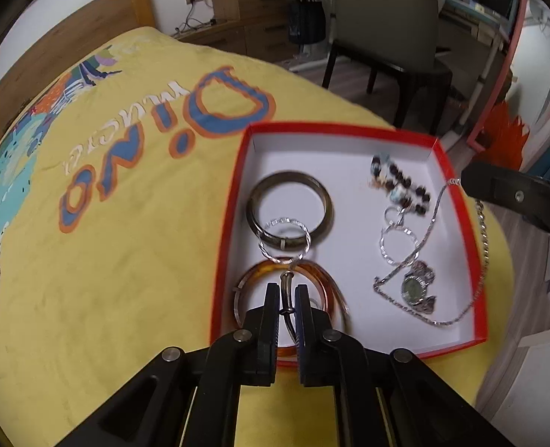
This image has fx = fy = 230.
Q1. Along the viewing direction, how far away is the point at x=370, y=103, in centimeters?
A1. 107.9 cm

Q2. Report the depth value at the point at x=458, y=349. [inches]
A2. 4.1 in

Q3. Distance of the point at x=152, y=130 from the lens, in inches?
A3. 10.7 in

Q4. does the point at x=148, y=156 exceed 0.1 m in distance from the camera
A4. Yes

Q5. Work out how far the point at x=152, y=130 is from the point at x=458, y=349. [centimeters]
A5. 40.9 cm

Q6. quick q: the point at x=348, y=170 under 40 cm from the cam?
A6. Yes

